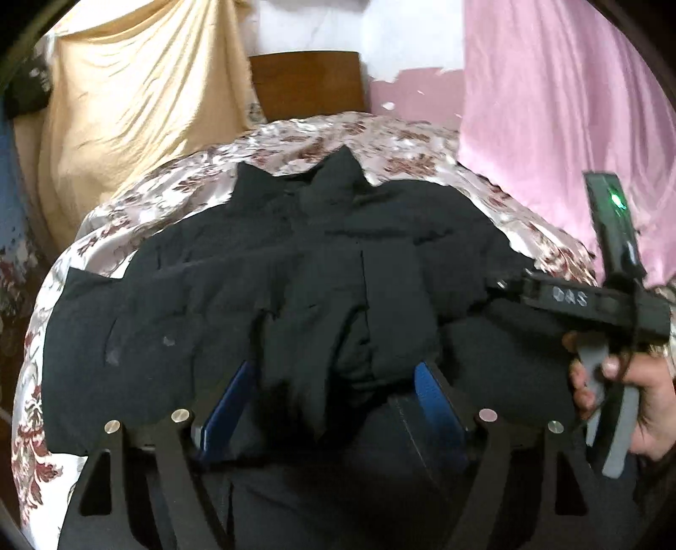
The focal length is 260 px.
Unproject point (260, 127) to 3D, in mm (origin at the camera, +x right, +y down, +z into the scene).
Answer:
(-406, -901, 1171)

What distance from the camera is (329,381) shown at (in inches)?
5.78

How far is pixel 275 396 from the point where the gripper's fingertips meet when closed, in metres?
0.044

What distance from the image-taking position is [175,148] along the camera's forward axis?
2.646 feet

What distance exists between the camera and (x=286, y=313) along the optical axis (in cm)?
17.9

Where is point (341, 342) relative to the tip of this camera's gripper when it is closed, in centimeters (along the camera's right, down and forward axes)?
(0.4, -0.4, 3.1)

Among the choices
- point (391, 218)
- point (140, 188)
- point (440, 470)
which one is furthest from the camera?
point (140, 188)

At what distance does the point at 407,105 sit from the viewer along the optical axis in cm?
115.6

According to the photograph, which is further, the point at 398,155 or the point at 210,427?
the point at 398,155

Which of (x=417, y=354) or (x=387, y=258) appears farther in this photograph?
(x=387, y=258)

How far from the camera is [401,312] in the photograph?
0.177m

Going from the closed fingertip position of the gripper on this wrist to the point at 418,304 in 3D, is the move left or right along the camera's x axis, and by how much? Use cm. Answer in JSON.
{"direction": "right", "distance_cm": 6.0}

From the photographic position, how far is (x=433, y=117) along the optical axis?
101.9 centimetres

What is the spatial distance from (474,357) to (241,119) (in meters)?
1.598

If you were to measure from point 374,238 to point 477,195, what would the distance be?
0.998ft

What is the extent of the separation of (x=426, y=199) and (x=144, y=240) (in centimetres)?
50.2

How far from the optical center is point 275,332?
0.167m

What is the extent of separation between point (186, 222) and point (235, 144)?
90.9 centimetres

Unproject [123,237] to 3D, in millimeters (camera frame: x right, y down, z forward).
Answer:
(-382, -102, 349)

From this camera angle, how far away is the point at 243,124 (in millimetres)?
1212

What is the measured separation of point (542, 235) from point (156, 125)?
1.366 meters

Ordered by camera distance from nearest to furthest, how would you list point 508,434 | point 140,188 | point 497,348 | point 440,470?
point 508,434 < point 440,470 < point 497,348 < point 140,188

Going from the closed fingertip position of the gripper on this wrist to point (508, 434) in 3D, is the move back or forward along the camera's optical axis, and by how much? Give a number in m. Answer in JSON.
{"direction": "back", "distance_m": 0.073}

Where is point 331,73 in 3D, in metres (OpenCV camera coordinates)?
(-0.023, -1.403, 1.222)

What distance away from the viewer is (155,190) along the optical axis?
0.537m

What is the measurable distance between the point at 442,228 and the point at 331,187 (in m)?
0.180

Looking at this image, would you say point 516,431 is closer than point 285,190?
Yes
